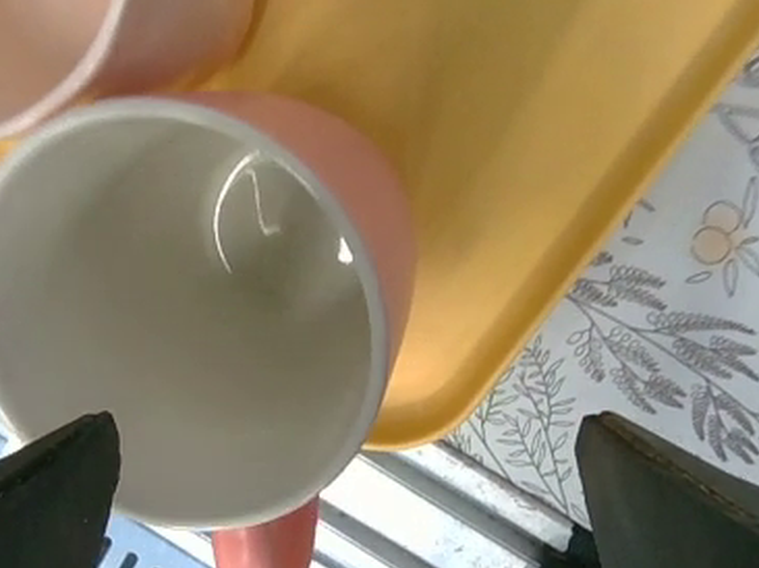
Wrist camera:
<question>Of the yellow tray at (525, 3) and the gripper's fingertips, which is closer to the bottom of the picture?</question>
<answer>the gripper's fingertips</answer>
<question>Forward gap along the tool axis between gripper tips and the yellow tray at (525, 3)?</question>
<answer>11.9 centimetres</answer>
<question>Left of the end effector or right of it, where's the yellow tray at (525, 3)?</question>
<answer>right</answer>
